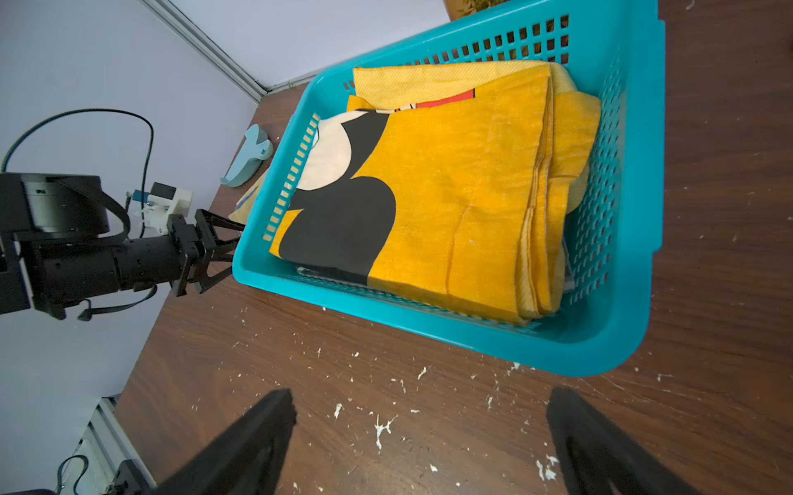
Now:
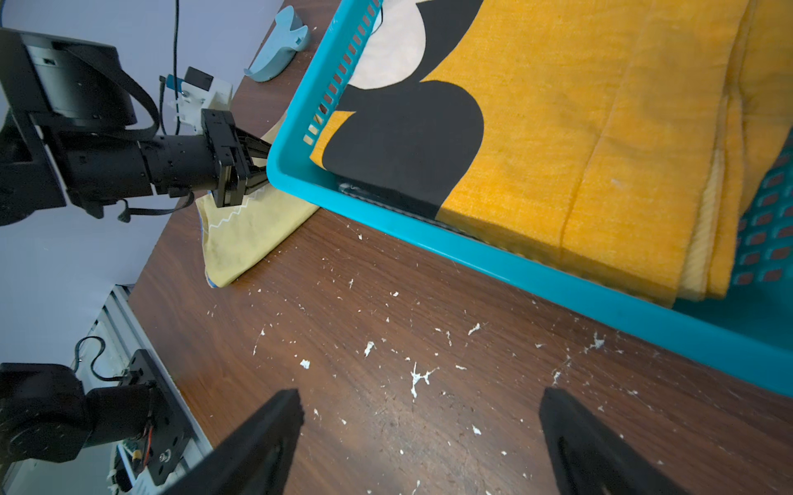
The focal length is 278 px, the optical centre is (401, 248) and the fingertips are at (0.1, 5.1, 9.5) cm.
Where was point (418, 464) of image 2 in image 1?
out of view
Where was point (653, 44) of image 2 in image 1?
[496, 136]
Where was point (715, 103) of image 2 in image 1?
[529, 174]
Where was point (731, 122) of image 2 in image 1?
[540, 185]
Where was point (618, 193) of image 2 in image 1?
[474, 249]
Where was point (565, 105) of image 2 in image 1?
[448, 184]
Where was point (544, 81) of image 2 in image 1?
[434, 167]
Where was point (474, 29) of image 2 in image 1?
[385, 135]
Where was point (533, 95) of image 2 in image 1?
[428, 179]
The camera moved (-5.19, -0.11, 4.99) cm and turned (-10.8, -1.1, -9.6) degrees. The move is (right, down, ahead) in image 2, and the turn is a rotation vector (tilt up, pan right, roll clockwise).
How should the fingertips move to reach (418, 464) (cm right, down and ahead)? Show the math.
Match in image 1: out of view, so can't triangulate
Depth ≈ 22.6 cm
Right of the camera ≈ 1.4 cm
Down from the camera ≈ 16.5 cm
Offset = (right, down, depth) − fingertips = (1.4, 16.5, 22.6) − (0.1, 5.1, 9.5) = (1.3, 11.4, 13.1) cm
Would closing now pinch that exact spot? no
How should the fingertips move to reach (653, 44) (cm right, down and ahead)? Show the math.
Match in image 1: (496, 136)
Lens distortion: small
Without the rotation = (496, 136) rotated by (10.8, 1.1, 9.6) degrees = (535, 89)
Parallax in x = 535 − 653 = -118 px
Pixels from centre = 535 − 401 = 134 px
Depth = (focal length × move right − pixels from centre × move ahead) ÷ parallax = (278 × (-5.19) − 134 × 4.99) ÷ (-118) = (-1442.82 − 668.66) ÷ (-118) = -2111.48 ÷ (-118) = 17.9 cm
Right of the camera ≈ 16.2 cm
Down from the camera ≈ -12.3 cm
Offset = (right, down, depth) − fingertips = (16.2, -12.3, 17.9) − (0.1, 5.1, 9.5) = (16.1, -17.4, 8.4) cm
Would closing now pinch that exact spot? no
